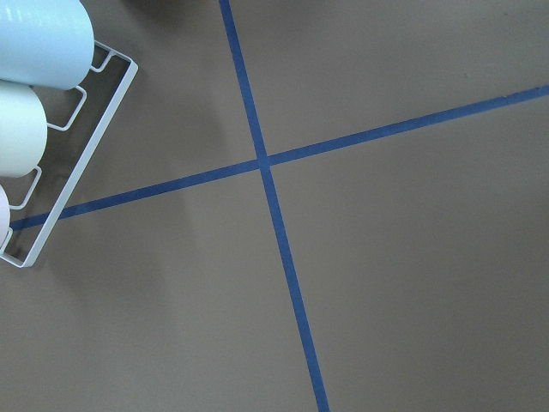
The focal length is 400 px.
[request] Camera distance of the cup rack at (89, 153)?
[reply] 38.9 cm
[request] depth from camera for the point at (345, 69)
[reply] 38.4 cm
[request] How far from the cup rack at (89, 153) is the point at (437, 57)?
[reply] 34.7 cm
[request] From where this photo was taken, how far away is the point at (521, 214)?
[reply] 36.5 cm
[request] How far are the point at (521, 214) and the point at (332, 296) from each other?
[reply] 18.9 cm
[request] Let me know the depth of the point at (332, 296).
[reply] 37.0 cm
[request] Along the viewing direction, how far away is the point at (339, 281)?
[reply] 37.1 cm
[request] What is the depth value of the point at (437, 57)?
[reply] 38.0 cm
